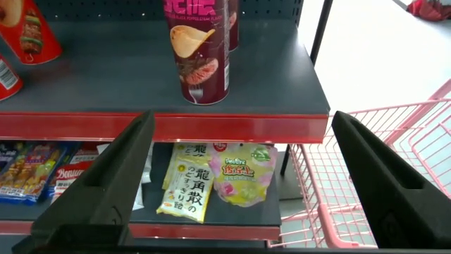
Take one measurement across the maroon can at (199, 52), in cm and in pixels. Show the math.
True size ≈ 6.0 cm
Opposite edges: (174, 52), (228, 52)
Size in pixels = 228 − 174 = 54 px
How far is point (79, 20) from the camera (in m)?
0.52
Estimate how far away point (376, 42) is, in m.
2.33
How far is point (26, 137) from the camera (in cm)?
32.7
